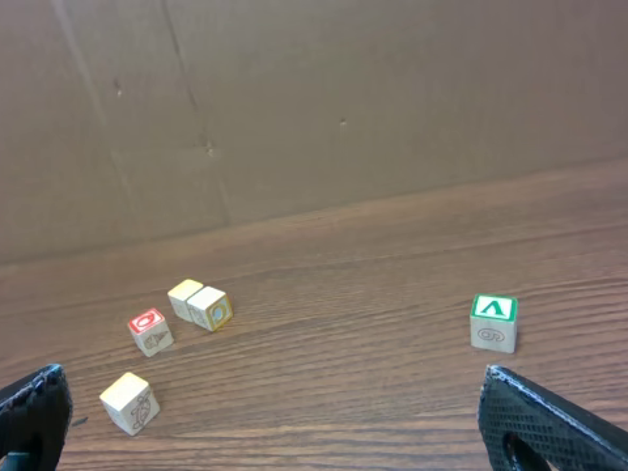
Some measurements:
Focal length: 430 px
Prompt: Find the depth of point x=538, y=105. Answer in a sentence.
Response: It's roughly 56.3 cm from the lens.

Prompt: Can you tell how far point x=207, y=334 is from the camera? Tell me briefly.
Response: Somewhere near 41.7 cm.

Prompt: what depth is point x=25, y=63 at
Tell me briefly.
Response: Approximately 54.3 cm.

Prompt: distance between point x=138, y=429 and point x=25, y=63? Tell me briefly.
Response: roughly 51.9 cm

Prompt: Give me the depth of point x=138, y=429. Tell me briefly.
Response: 32.1 cm, roughly.

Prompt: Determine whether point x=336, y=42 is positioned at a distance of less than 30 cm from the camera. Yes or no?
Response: no

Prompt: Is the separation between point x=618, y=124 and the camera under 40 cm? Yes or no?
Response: no

